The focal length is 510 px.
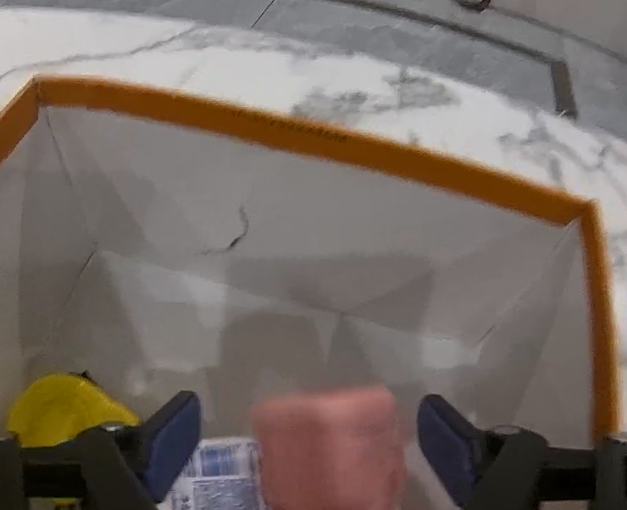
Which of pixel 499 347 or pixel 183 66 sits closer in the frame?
pixel 499 347

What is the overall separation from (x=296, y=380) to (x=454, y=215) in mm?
103

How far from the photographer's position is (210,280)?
0.824 ft

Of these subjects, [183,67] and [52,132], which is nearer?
[52,132]

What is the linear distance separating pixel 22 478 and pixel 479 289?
18.4 centimetres

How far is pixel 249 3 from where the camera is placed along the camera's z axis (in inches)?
46.68

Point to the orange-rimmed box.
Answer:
(306,128)

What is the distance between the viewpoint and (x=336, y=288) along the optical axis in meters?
0.23

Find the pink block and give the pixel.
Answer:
(328, 452)

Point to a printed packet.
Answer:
[217, 481]

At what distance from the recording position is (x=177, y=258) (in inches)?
9.59

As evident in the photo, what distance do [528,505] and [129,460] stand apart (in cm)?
7.1

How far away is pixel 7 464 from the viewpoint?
70 mm

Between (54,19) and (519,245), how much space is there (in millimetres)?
438

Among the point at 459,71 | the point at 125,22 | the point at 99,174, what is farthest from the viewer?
the point at 459,71

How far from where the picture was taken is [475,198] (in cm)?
17.0

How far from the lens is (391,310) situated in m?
0.24

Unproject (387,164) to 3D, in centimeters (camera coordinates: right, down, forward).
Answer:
(2.4, -3.0, 16.8)

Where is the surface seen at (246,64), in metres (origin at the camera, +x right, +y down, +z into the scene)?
(-0.050, -0.142, 0.367)

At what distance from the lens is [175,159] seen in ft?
0.62
